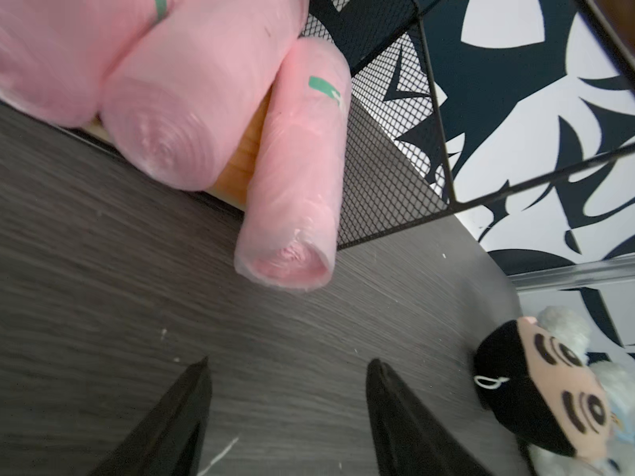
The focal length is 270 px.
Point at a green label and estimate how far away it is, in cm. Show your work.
Pixel: (317, 83)
Endpoints: (309, 78), (341, 98)
Size in pixels = sqrt((341 - 309)^2 + (98 - 78)^2) = 38 px
Real size ≈ 2.1 cm
Depth = focal length * real size / size in pixels = 270 * 2.1 / 38 = 14.9 cm
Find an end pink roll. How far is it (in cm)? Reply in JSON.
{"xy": [37, 50], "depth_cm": 7.4}
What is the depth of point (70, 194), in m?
0.105
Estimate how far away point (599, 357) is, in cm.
53.2
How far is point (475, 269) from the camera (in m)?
0.449
